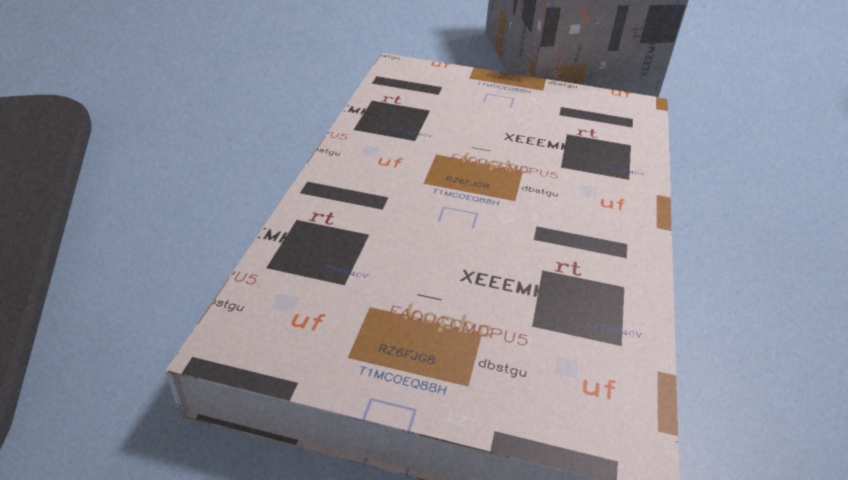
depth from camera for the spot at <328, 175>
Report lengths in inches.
Roughly 10.8 inches
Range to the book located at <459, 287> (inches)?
Roughly 9.0 inches
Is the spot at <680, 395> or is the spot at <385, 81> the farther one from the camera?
The spot at <385, 81>
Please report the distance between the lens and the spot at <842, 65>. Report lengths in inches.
Roughly 16.7 inches
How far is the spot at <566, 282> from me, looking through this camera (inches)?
Roughly 9.2 inches
